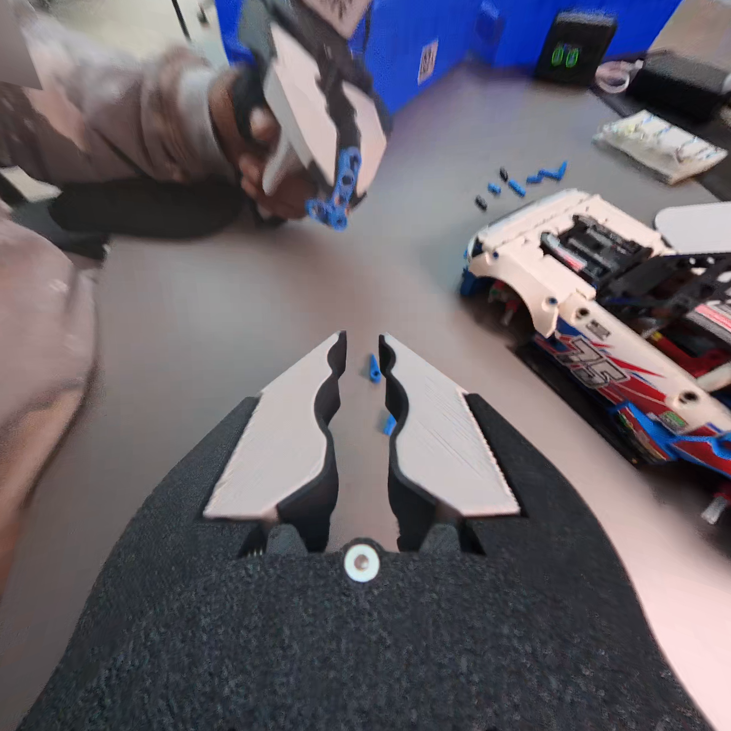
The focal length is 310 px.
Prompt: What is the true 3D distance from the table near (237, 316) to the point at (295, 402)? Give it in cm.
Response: Approximately 17.1 cm

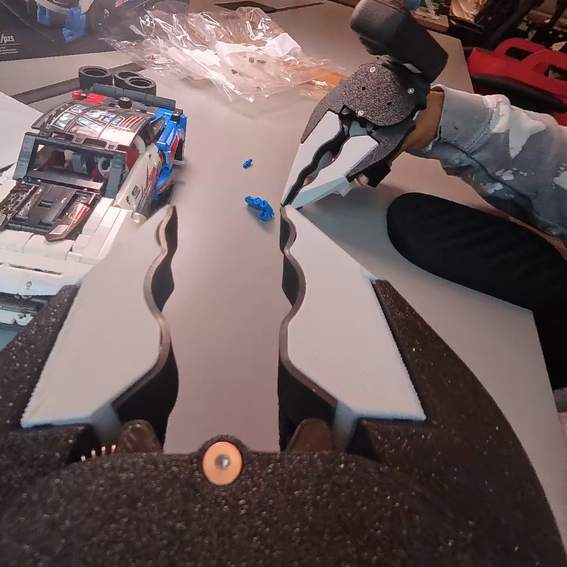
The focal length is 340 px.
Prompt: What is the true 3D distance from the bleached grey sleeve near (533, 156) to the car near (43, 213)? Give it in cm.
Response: Approximately 42.8 cm

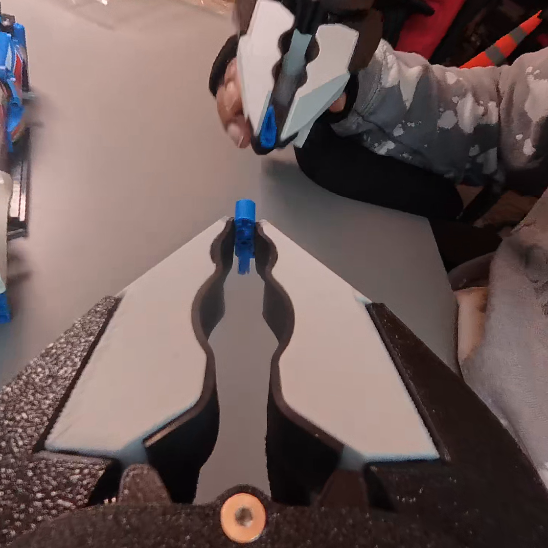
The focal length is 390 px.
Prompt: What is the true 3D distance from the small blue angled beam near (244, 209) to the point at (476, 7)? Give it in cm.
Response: Approximately 125.7 cm

